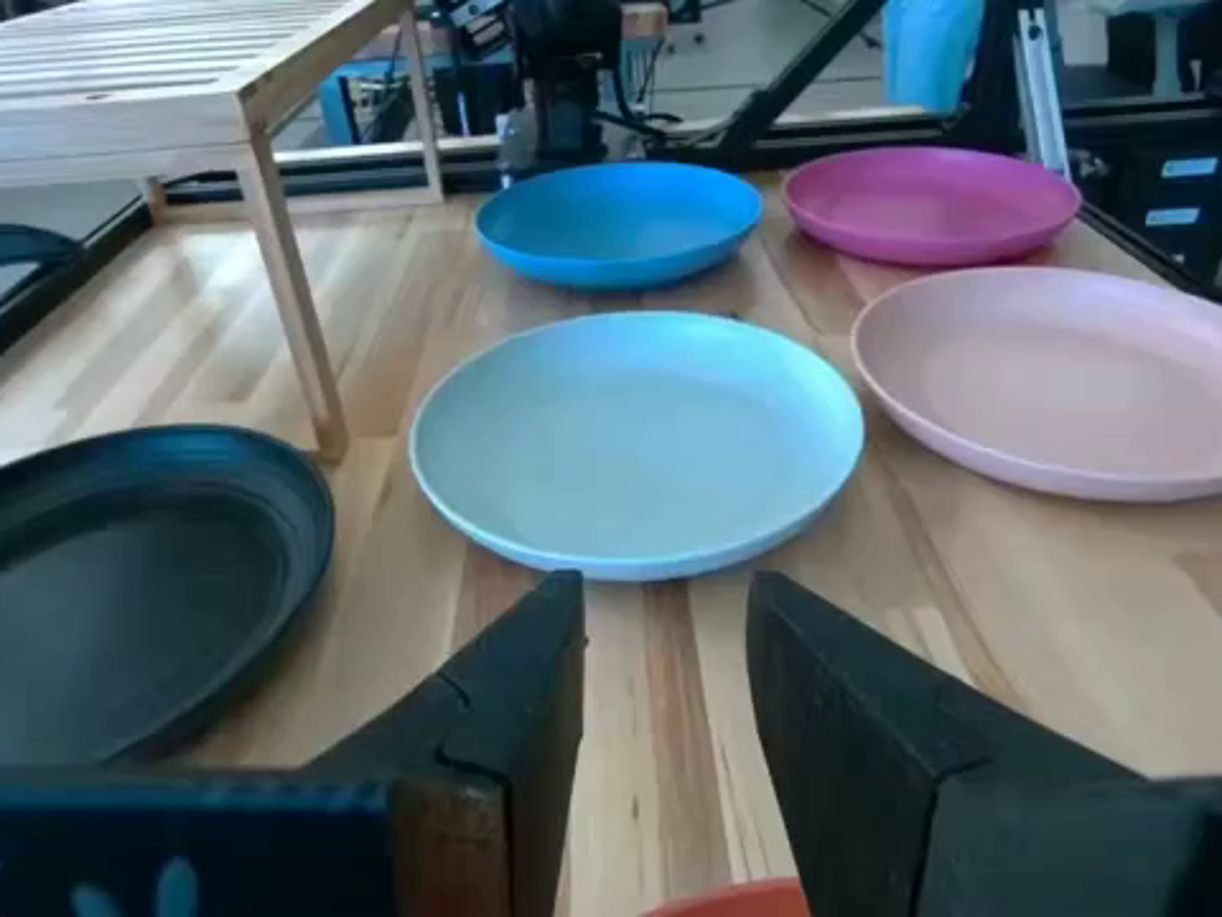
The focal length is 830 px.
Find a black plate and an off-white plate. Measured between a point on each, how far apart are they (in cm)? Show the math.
Black plate: pixel (36, 599), depth: about 32.4 cm
Off-white plate: pixel (637, 439), depth: about 39.0 cm
Difference across the image: about 25.0 cm
Depth difference = 39.0 - 32.4 = 6.6 cm
Straight-line distance = sqrt(difference across the image^2 + depth difference^2) = sqrt(25.0^2 + 6.6^2) = 25.9 cm
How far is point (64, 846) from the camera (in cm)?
3.5
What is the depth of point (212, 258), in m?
0.64
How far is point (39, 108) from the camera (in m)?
0.30
